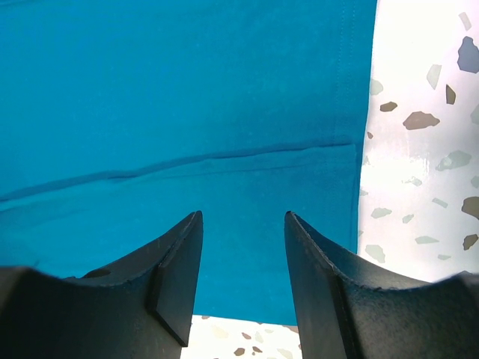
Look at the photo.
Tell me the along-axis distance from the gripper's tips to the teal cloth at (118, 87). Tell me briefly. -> I'd say 12.8 centimeters.
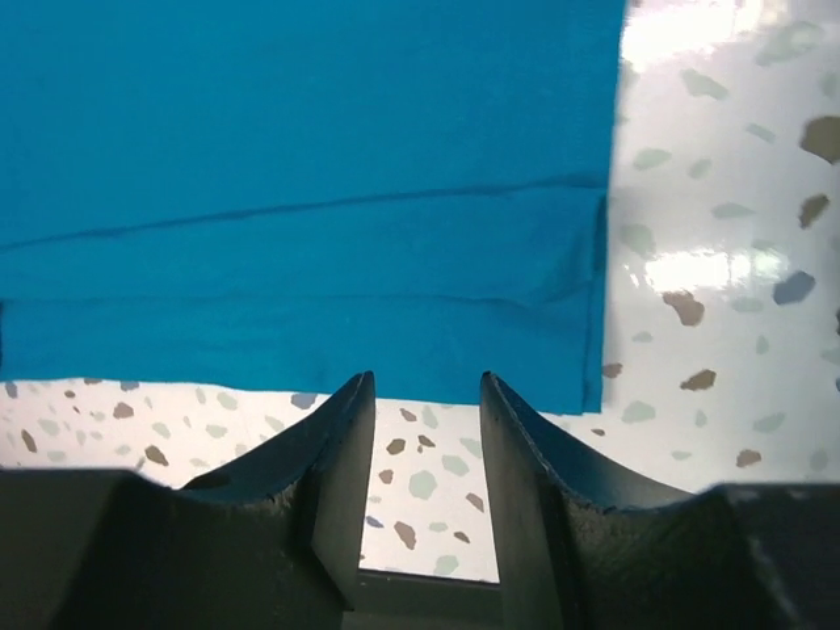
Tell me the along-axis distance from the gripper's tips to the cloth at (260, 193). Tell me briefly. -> I'd say 14.0 centimeters.
